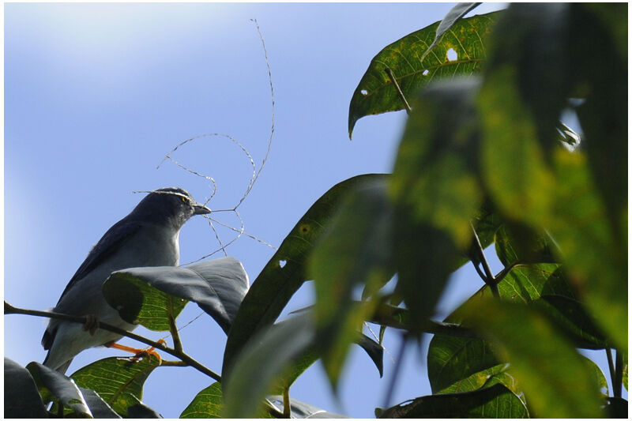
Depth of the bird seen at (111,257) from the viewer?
51.8 cm.
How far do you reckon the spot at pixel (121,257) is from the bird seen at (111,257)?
roughly 0.7 cm
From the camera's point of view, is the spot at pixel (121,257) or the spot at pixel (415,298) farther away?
The spot at pixel (121,257) is further.
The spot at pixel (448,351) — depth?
Roughly 28.5 cm.
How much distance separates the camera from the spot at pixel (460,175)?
Roughly 19.7 cm.
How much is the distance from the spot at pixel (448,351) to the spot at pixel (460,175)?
My estimate is 9.9 cm.
